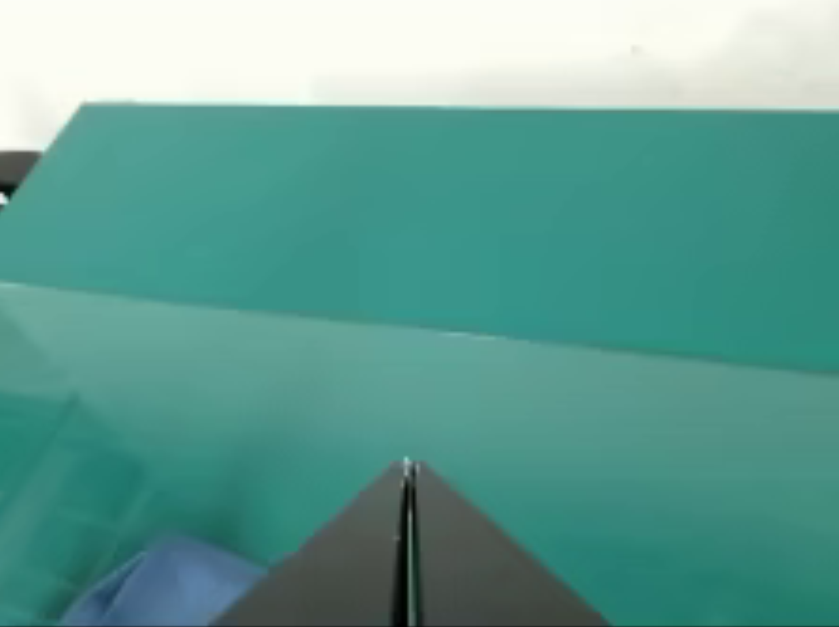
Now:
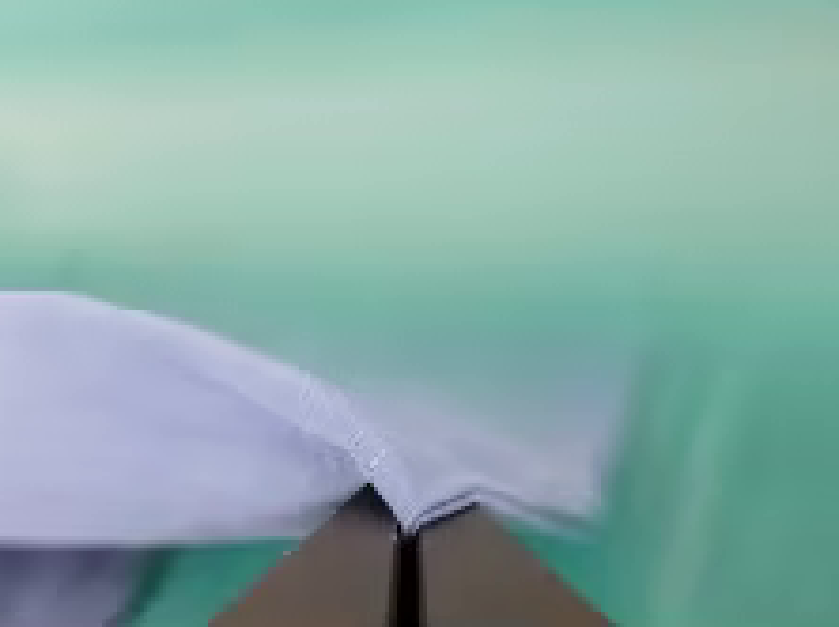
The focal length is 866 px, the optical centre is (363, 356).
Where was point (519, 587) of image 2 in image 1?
on the gripper
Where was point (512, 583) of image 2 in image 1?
on the gripper
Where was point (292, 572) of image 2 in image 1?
on the gripper
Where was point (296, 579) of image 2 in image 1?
on the gripper
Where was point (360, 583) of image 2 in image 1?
on the gripper
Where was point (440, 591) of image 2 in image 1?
on the gripper
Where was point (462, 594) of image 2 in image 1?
on the gripper
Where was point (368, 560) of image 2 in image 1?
on the gripper
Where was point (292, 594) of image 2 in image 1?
on the gripper
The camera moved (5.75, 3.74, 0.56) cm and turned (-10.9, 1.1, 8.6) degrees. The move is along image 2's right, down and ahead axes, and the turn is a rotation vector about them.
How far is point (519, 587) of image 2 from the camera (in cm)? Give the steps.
In image 1: it moves with the camera, so can't triangulate
Depth ≈ 11.2 cm
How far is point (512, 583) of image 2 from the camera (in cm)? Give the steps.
In image 1: it moves with the camera, so can't triangulate
Depth ≈ 11.3 cm
